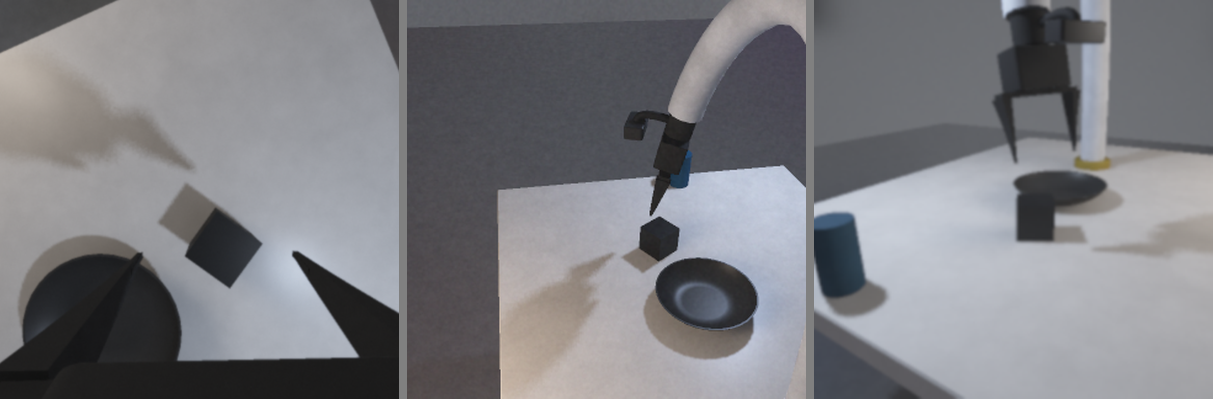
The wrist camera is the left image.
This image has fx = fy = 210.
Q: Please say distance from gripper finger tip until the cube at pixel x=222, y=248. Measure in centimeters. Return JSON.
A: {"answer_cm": 7}
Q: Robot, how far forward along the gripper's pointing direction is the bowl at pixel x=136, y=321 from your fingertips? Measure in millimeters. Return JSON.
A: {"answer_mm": 90}
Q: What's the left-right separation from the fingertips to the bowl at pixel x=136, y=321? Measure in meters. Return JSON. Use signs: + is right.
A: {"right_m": -0.09}
